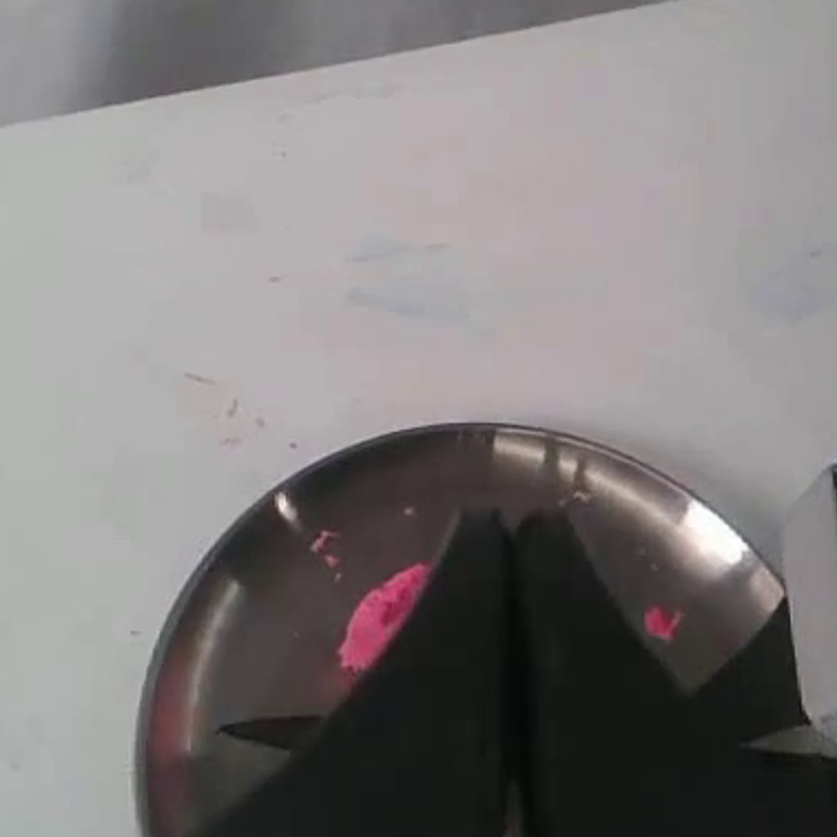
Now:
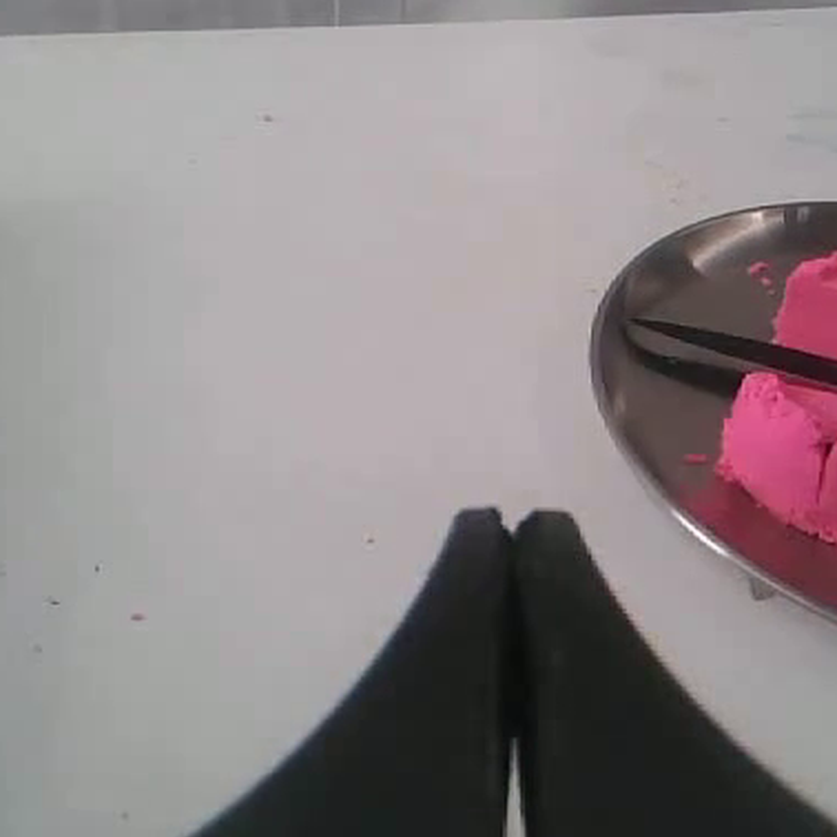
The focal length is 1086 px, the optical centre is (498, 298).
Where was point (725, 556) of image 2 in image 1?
out of view
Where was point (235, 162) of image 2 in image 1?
out of view
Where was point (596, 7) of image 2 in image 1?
[115, 87]
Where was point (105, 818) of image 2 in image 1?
out of view
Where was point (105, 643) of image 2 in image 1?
out of view
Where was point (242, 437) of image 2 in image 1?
out of view
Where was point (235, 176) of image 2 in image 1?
out of view
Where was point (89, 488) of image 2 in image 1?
out of view
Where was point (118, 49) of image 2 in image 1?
out of view
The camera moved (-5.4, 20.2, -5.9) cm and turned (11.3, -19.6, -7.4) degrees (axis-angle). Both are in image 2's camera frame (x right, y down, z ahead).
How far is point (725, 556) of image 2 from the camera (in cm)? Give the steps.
In image 1: out of view, so can't triangulate
Estimated depth: about 32.9 cm
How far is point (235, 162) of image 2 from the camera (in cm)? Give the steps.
In image 1: out of view, so can't triangulate
Estimated depth: about 55.1 cm
